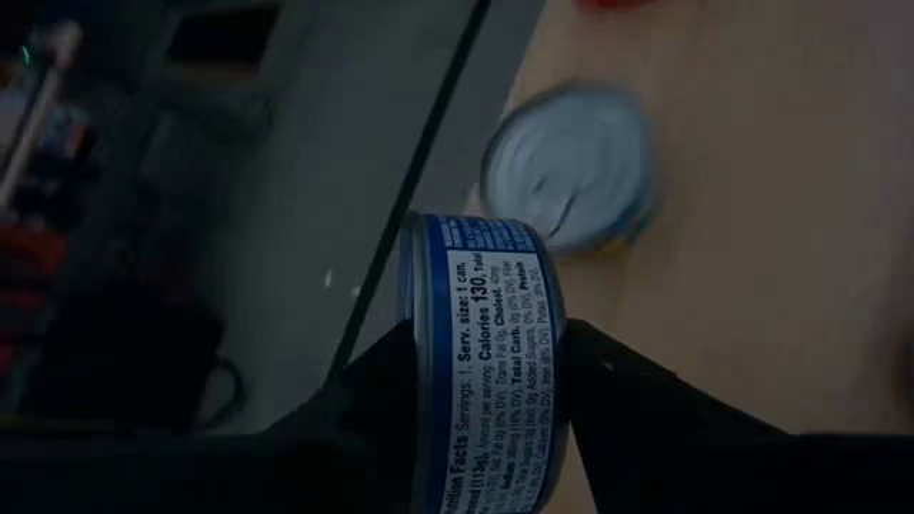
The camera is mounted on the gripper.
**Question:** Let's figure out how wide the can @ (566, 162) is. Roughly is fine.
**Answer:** 8 centimeters

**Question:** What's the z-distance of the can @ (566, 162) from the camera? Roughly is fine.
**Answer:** 21 centimeters

